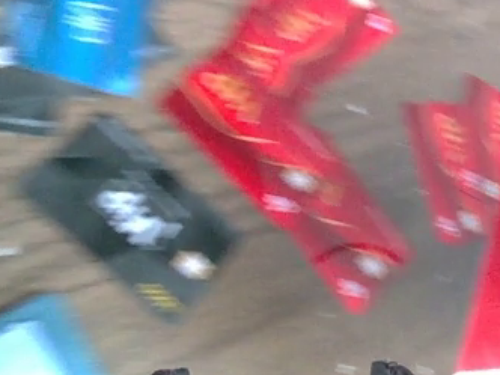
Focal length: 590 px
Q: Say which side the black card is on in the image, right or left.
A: left
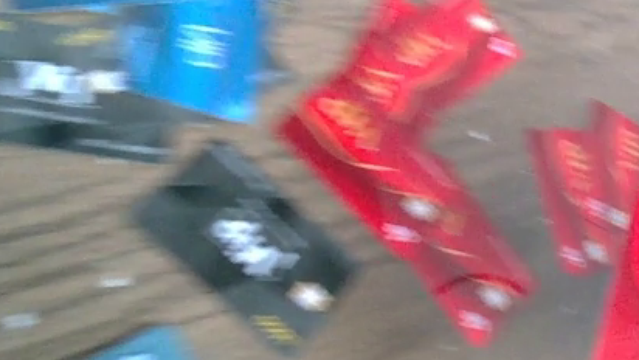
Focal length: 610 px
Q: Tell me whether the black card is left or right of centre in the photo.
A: left
